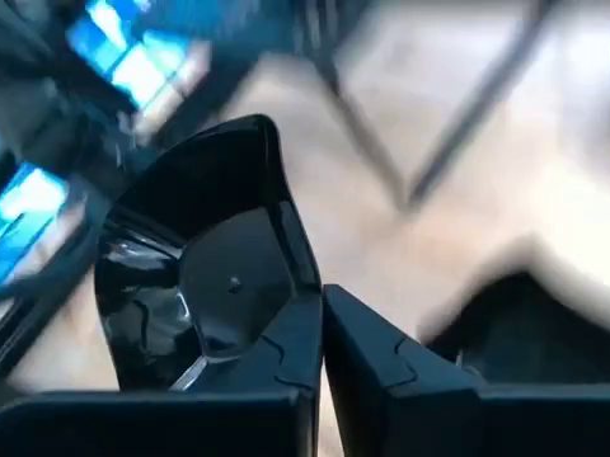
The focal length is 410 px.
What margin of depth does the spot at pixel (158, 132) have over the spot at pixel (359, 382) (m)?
Depth difference is 0.475 m.
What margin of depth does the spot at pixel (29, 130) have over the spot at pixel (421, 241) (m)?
Depth difference is 0.111 m.
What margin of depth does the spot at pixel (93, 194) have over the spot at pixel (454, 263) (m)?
Depth difference is 0.218 m.
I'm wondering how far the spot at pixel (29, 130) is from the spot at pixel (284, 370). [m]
Just about 0.472 m.
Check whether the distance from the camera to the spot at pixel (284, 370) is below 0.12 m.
Yes
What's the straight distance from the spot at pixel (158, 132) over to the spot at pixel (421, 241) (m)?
That's roughly 0.395 m.
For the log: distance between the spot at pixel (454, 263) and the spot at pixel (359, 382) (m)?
0.235 m or so.
